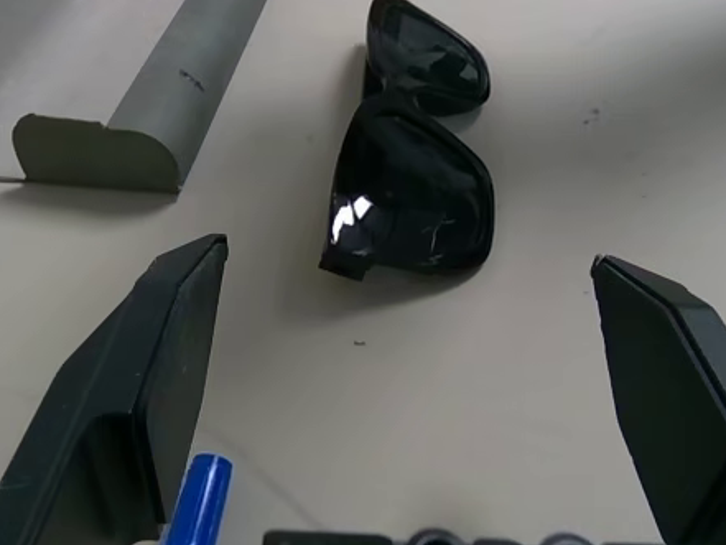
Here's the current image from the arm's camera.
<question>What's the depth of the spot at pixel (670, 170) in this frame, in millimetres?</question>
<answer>approx. 226 mm</answer>
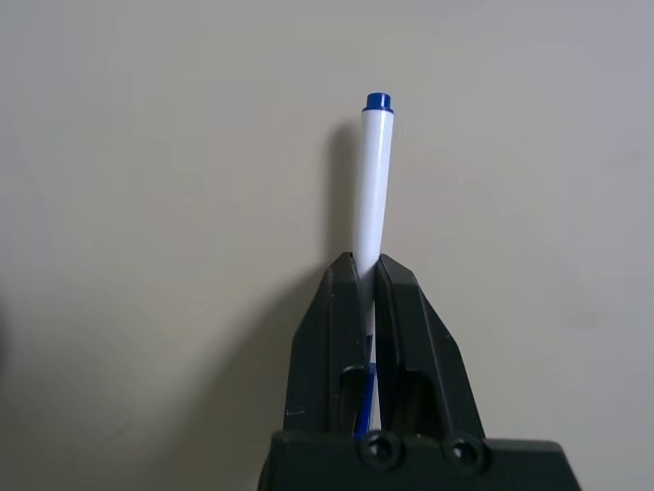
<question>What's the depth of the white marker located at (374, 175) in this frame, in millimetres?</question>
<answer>approx. 111 mm</answer>
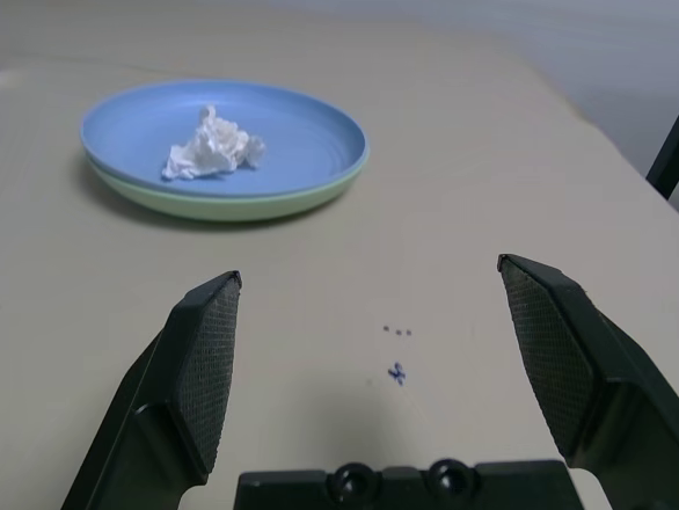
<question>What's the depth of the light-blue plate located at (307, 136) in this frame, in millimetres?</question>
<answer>approx. 387 mm</answer>
